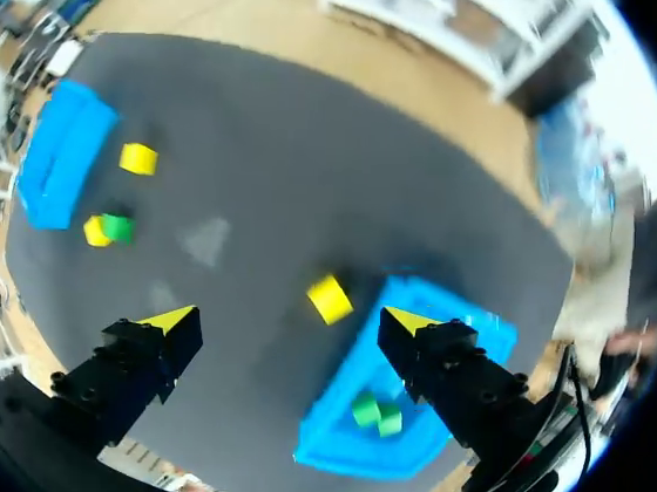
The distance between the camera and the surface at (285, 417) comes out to 26.2 cm.
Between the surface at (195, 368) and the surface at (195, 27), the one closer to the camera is the surface at (195, 368).
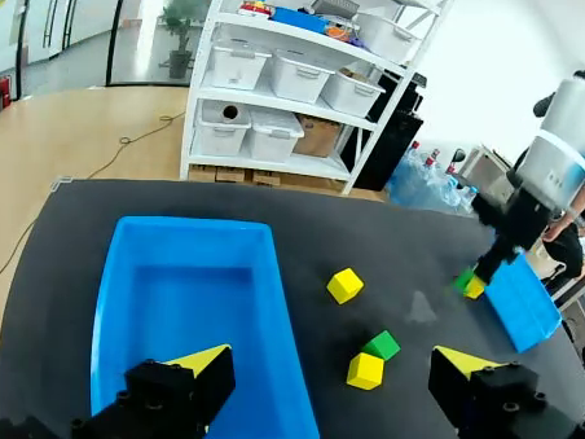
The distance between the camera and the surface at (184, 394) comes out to 6.7 cm.
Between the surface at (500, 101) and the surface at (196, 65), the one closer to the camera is the surface at (196, 65).
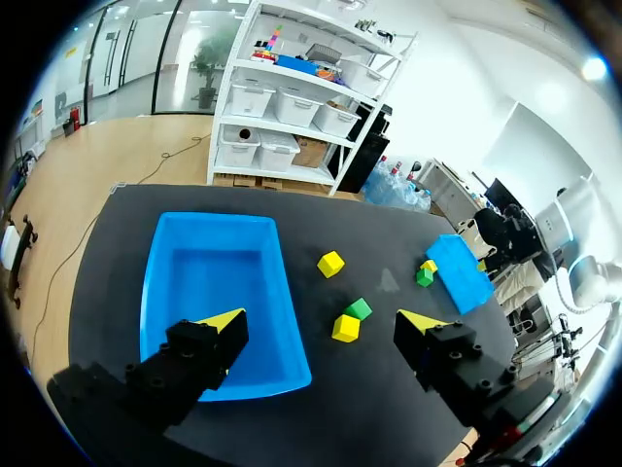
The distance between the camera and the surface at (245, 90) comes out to 99.5 cm.
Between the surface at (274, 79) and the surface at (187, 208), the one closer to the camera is the surface at (187, 208).
